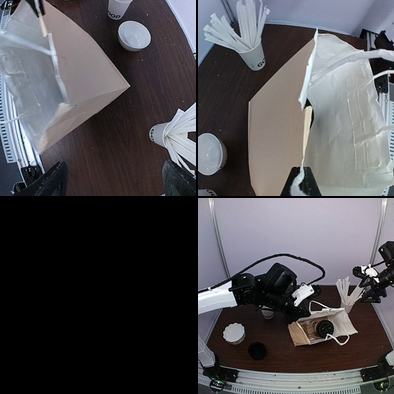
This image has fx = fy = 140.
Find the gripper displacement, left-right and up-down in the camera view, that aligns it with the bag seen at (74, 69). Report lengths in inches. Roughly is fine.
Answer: left: 2 and up: 2
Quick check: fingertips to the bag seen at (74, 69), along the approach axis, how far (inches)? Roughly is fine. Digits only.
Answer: 4
